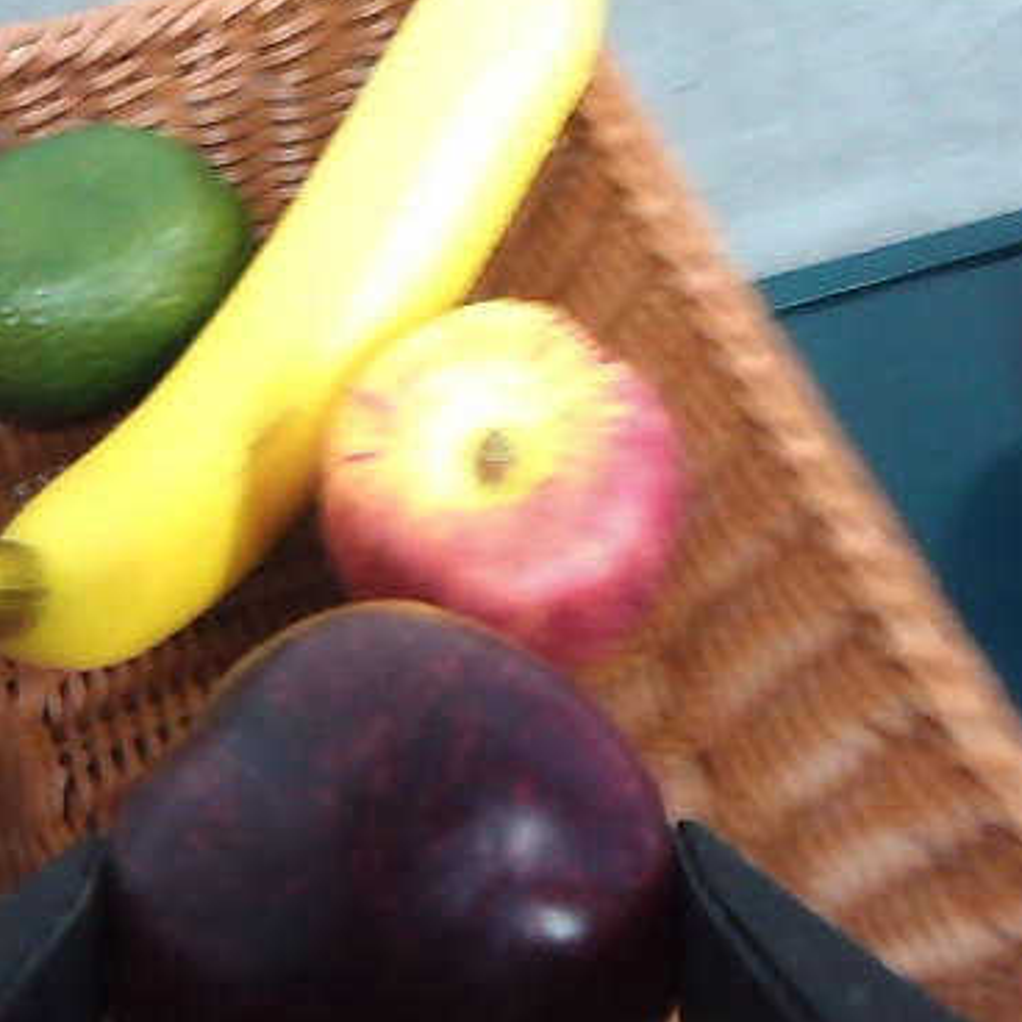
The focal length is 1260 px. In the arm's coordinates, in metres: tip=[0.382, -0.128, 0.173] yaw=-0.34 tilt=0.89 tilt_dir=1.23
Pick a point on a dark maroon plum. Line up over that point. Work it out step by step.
Dark maroon plum: at (390, 881)
Going straight down, the gripper lands at: (406, 865)
Gap right in the picture ≈ -0.001 m
Gap up in the picture ≈ -0.009 m
Picture right, in the arm's axes = (cos(yaw), sin(yaw)) = (cos(-0.34), sin(-0.34)) = (0.943, -0.333)
Picture up, in the arm's axes = (-sin(yaw), cos(yaw)) = (0.333, 0.943)
Move = gap right × picture right + gap up × picture up = -0.001 × (0.943, -0.333) + (-0.009) × (0.333, 0.943) = (-0.004, -0.008) m
Goal = tip + move = (0.382, -0.128) + (-0.004, -0.008) = (0.378, -0.136) m
Distance to move = √((-0.004)² + (-0.008)²) = 0.009 m
Lined up to begin with (within 0.02 m)? 0.009 < 0.02, so yes
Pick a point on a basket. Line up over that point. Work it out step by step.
Basket: at (803, 698)
Going straight down, the gripper lands at: (406, 865)
Gap right in the picture ≈ 0.076 m
Gap up in the picture ≈ 0.062 m
Picture right, in the arm's axes = (cos(yaw), sin(yaw)) = (cos(-0.34), sin(-0.34)) = (0.943, -0.333)
Picture up, in the arm's axes = (-sin(yaw), cos(yaw)) = (0.333, 0.943)
Move = gap right × picture right + gap up × picture up = 0.076 × (0.943, -0.333) + 0.062 × (0.333, 0.943) = (0.092, 0.033) m
Goal = tip + move = (0.382, -0.128) + (0.092, 0.033) = (0.474, -0.095) m
Distance to move = √(0.092² + 0.033²) = 0.098 m
Lined up to begin with (within 0.02 m)? 0.098 ≥ 0.02, so no
